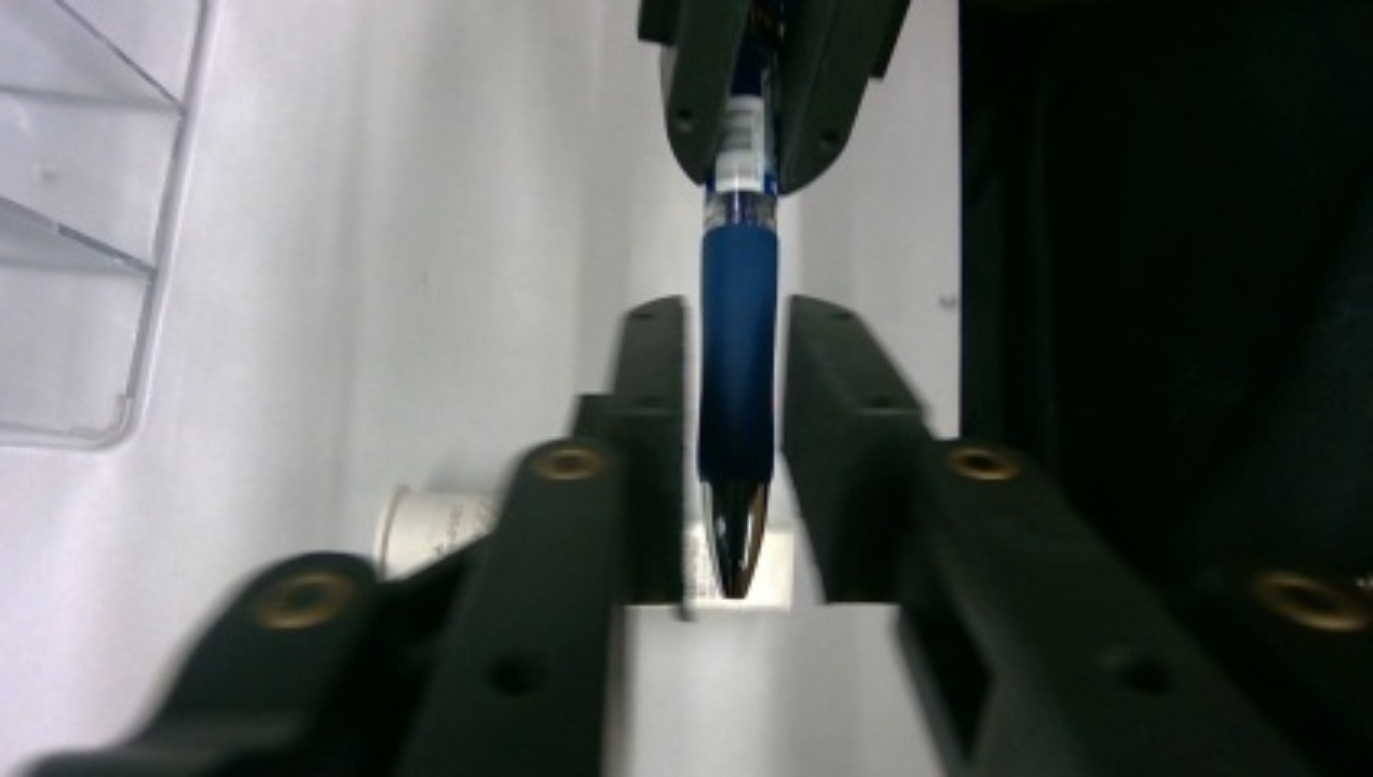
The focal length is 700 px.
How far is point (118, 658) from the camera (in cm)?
15.8
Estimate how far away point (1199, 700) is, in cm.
4.4
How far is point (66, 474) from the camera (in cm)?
16.2
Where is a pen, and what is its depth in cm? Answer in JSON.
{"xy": [736, 445], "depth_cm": 9.3}
